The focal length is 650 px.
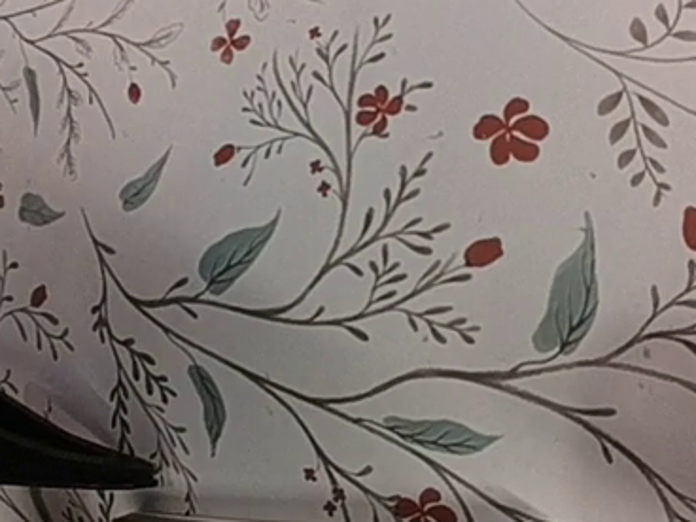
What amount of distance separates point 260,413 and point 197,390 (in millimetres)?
23

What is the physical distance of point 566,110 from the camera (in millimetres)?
141

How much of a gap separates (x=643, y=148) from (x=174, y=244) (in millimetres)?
135

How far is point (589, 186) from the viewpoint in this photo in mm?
137

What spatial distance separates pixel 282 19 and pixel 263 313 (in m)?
0.09

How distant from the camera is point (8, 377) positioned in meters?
0.23

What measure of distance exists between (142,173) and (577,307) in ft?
0.46

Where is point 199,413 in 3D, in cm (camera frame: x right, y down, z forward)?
(-4.5, 4.5, 18.6)

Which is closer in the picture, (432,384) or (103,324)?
(432,384)

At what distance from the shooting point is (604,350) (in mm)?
134

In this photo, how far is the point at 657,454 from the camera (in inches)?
4.96

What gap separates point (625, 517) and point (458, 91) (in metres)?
0.11

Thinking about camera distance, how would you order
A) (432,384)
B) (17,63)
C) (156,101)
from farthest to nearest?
(17,63), (156,101), (432,384)

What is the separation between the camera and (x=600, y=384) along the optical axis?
0.13m

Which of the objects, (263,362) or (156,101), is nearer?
(263,362)

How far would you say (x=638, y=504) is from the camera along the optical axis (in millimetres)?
127

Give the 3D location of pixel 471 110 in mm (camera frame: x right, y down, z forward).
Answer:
(30, -37, 152)

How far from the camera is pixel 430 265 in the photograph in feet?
0.51

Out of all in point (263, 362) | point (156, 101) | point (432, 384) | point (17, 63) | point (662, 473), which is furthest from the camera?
point (17, 63)

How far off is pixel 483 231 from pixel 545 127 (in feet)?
0.09

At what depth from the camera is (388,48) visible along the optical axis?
163mm

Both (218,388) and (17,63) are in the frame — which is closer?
(218,388)

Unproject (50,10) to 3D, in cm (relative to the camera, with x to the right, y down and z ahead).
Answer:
(-12.6, -10.5, 23.9)
